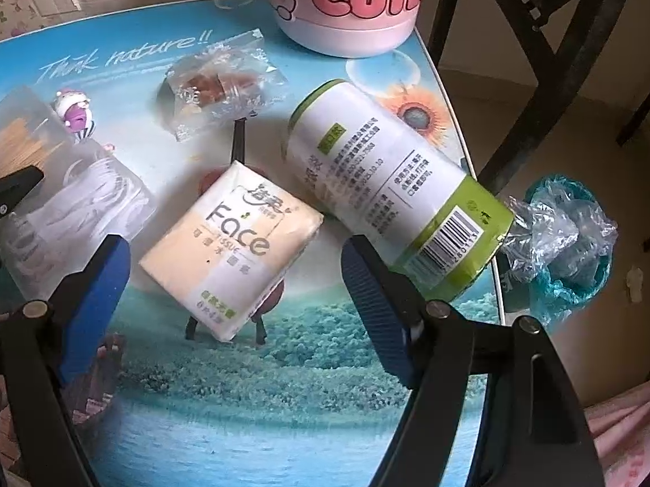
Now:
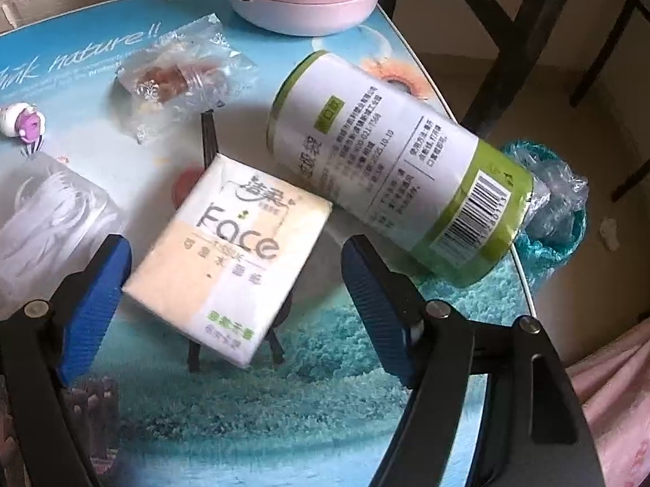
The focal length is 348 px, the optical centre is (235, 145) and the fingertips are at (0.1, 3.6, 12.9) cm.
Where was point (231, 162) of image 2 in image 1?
[244, 169]
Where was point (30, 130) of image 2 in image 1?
[77, 123]
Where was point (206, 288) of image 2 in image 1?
[204, 271]
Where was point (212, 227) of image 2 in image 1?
[218, 222]
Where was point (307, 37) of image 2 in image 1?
[342, 58]
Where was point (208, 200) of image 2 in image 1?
[219, 199]
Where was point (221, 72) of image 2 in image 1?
[256, 86]
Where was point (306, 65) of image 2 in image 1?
[320, 92]
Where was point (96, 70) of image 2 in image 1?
[148, 69]
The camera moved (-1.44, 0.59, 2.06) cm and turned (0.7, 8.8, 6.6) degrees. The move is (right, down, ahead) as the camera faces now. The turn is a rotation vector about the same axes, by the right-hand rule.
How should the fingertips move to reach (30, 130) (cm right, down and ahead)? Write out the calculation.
Same point in image 1: (77, 123)
Lens distortion: too large to triangulate
Depth ≈ 16.3 cm
Right of the camera ≈ -11.0 cm
Down from the camera ≈ -0.8 cm
From the fingertips = (right, down, depth) − fingertips = (-11.0, -0.8, 16.3) − (0.1, 3.6, 12.9) = (-11.1, -4.4, 3.4) cm
Between the fingers? no
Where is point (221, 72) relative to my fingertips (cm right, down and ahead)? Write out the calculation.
Same point in image 1: (256, 86)
Lens distortion: small
With the camera's turn undone = (256, 86) rotated by (-0.7, -8.8, -6.6) degrees = (196, 91)
Shift in x = 196 − 221 = -25 px
Pixels from centre = 196 − 235 = -39 px
Depth = (focal length × move right − pixels from centre × move ahead) ÷ shift = (348 × (-1.44) − (-39) × 2.06) ÷ (-25) = (-501.12 − (-80.34)) ÷ (-25) = -420.78 ÷ (-25) = 16.8 cm
Right of the camera = (x − centre x) × depth ÷ focal length = (221 − 235) × 16.8 ÷ 348 = -0.7 cm
Down from the camera = (y − centre y) × depth ÷ focal length = (72 − 145) × 16.8 ÷ 348 = -3.5 cm
From the fingertips = (right, down, depth) − fingertips = (-0.7, -3.5, 16.8) − (0.1, 3.6, 12.9) = (-0.8, -7.1, 3.9) cm
Between the fingers? no
